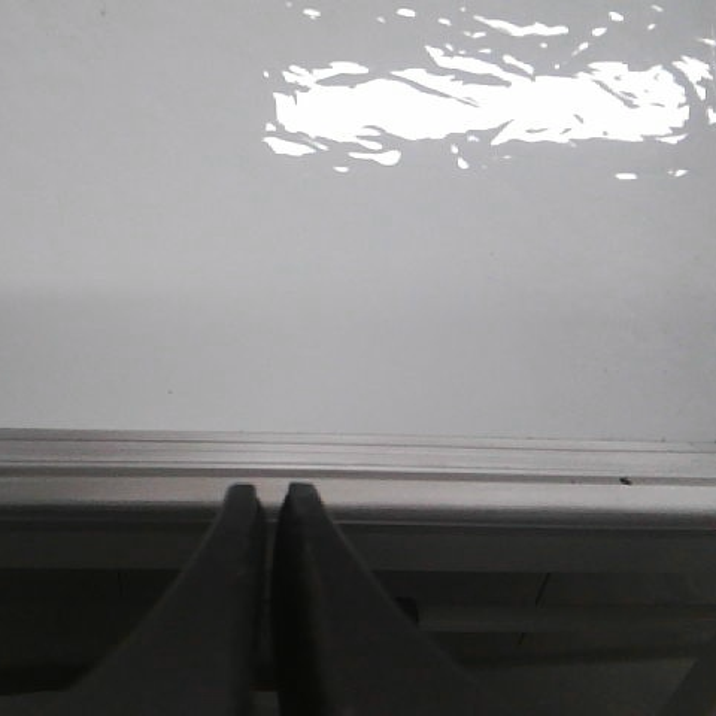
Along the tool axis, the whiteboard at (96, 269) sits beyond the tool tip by 0.085 meters.
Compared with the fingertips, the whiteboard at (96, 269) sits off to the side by 0.044 meters left.
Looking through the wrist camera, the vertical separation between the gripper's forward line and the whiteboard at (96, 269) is 0.020 meters up.
